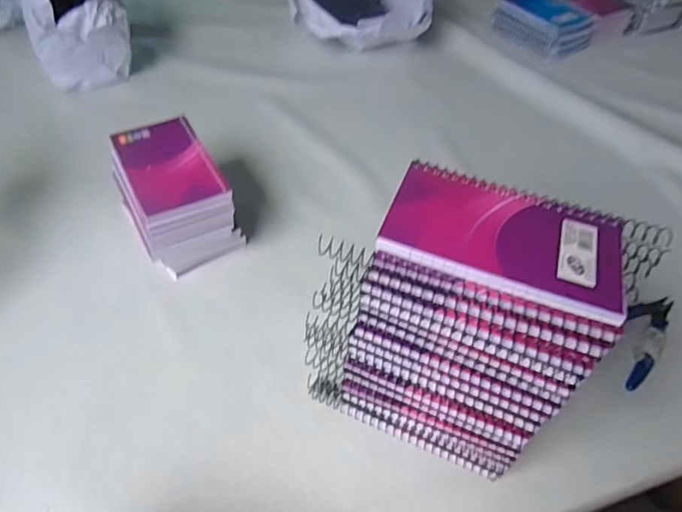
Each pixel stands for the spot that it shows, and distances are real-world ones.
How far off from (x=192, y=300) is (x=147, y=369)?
0.080 metres

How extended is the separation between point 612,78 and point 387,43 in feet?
1.168

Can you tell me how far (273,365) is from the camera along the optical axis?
442 millimetres

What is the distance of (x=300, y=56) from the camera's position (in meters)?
0.815

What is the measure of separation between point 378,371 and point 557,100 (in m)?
0.557

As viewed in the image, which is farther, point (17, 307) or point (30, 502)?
point (17, 307)

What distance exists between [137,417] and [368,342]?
0.205 metres

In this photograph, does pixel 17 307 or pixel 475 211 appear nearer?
pixel 475 211

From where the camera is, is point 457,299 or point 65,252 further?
point 65,252

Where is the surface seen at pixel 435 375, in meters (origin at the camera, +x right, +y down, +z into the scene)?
(0.060, 0.077, 0.337)

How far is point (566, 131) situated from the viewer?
708 millimetres

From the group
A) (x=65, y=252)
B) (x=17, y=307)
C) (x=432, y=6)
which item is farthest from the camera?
(x=432, y=6)

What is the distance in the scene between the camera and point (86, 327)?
445 millimetres

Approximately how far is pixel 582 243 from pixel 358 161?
14.27 inches

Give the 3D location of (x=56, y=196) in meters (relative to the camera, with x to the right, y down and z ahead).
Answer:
(-0.320, -0.067, 0.556)

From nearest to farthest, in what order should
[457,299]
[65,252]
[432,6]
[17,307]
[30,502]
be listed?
[457,299], [30,502], [17,307], [65,252], [432,6]

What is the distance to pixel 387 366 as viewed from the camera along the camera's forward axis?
352 mm

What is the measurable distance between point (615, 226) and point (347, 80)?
1.750ft

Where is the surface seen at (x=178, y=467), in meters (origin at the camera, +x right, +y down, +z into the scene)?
(-0.124, 0.160, 0.381)

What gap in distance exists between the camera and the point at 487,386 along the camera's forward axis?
32.3cm

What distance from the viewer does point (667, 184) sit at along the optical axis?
2.093 ft

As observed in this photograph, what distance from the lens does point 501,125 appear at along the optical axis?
708 millimetres

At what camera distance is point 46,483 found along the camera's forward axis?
359 mm
